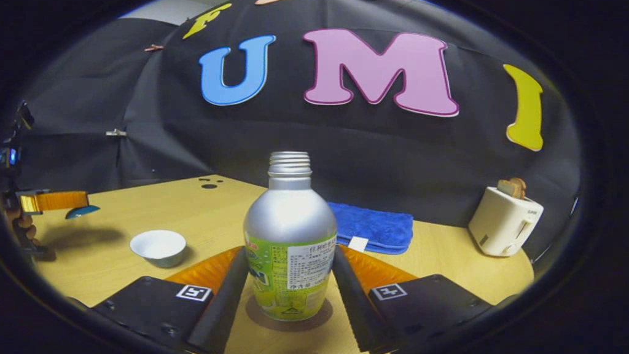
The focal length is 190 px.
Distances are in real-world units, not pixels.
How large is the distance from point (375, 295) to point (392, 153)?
1.280 ft

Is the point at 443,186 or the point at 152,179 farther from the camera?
the point at 152,179

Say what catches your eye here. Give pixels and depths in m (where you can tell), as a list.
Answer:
- bottle [289, 241]: 0.098 m
- uncovered teacup [158, 245]
- table [448, 259]
- coaster [319, 318]: 0.141 m

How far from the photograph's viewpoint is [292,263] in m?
0.10

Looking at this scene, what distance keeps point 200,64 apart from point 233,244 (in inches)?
26.60

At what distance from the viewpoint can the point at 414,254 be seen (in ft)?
0.95

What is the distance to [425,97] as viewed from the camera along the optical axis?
1.026 feet

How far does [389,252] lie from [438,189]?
22.9cm

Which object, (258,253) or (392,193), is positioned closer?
(258,253)

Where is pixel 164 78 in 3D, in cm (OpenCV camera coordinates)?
(-56.1, -47.0, 42.3)

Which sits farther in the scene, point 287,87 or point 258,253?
point 287,87

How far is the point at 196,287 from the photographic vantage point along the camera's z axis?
6.1 centimetres

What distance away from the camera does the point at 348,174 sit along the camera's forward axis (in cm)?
46.8

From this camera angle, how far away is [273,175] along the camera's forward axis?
0.11 metres

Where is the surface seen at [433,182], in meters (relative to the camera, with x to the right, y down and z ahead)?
(0.296, 0.008, 0.381)

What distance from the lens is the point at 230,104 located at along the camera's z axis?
49.5cm

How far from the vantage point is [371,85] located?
1.161 ft

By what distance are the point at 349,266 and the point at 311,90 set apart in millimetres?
430
